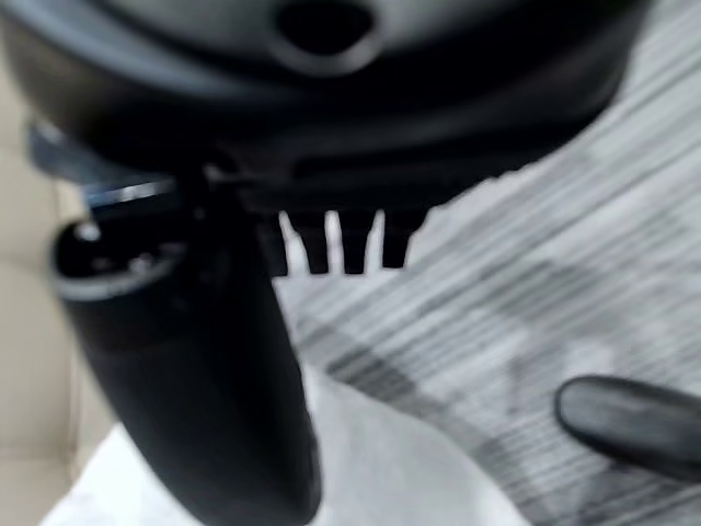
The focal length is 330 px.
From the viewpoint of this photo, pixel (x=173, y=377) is 7 cm away.
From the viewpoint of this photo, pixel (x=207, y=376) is 7 cm away.
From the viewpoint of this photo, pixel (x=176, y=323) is 6 cm away.
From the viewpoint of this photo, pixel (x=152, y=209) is 6 cm away.
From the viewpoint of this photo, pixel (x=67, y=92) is 5 cm away.
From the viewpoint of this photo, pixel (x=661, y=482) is 31 cm away.
